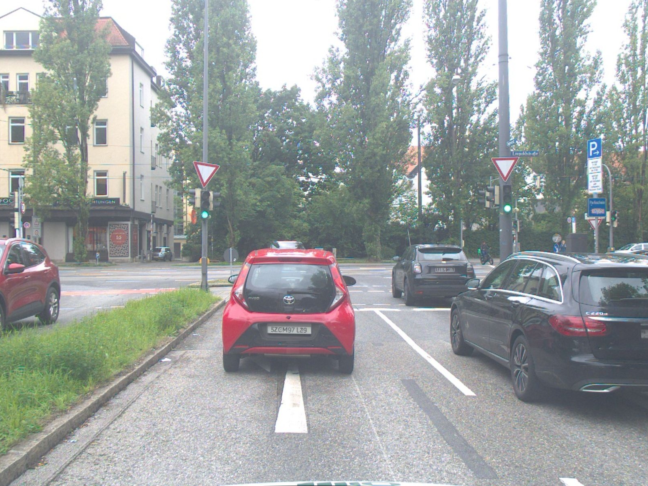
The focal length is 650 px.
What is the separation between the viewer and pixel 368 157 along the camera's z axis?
48.2 meters

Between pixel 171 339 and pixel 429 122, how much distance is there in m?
42.8

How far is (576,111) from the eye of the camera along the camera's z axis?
197ft

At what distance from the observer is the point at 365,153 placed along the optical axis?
4768 cm

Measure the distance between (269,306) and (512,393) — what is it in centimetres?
280

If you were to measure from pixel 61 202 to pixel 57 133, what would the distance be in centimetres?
1144

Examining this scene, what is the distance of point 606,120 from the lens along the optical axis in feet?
180

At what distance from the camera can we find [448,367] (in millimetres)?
8359

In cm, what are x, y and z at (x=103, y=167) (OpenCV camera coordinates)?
(-1958, -637, 5779)

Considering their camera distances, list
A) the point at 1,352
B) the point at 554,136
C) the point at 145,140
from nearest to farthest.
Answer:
the point at 1,352
the point at 554,136
the point at 145,140

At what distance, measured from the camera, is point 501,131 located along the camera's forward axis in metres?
54.5

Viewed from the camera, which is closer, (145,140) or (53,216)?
(53,216)

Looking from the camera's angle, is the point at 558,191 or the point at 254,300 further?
the point at 558,191

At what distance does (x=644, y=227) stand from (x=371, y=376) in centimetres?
6320

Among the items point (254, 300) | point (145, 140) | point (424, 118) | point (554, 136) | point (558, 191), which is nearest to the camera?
point (254, 300)

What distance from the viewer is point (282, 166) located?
65308 millimetres

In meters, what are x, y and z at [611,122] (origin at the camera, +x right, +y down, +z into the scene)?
(24.11, -9.67, 55.20)

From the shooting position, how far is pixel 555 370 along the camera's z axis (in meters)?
6.02

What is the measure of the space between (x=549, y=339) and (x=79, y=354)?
451 cm

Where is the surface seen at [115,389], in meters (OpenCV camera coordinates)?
(-2.06, 1.37, 6.43)

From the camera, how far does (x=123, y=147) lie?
57813mm

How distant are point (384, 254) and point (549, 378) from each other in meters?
51.9
